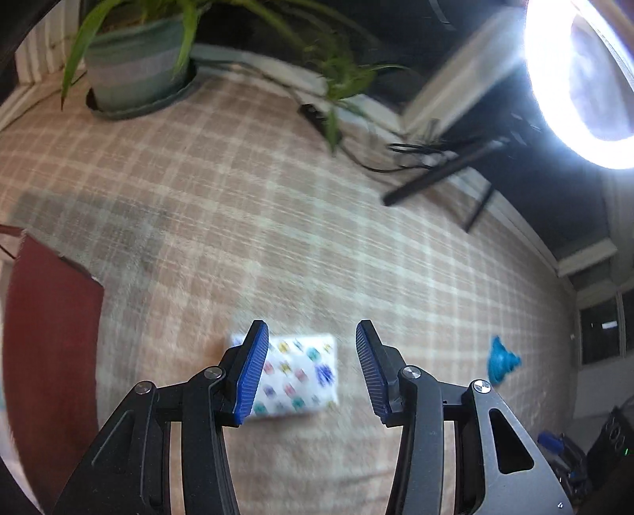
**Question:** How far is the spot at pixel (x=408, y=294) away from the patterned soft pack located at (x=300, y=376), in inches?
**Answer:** 5.8 in

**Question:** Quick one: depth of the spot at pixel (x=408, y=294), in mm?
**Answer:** 236 mm

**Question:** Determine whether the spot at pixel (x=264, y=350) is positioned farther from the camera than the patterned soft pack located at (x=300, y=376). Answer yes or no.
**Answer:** No

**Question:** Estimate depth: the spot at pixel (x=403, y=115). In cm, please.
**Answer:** 31.5 cm

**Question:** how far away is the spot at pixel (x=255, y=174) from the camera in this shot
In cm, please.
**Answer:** 21.4 cm

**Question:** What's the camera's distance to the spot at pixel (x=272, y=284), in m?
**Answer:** 0.186 m

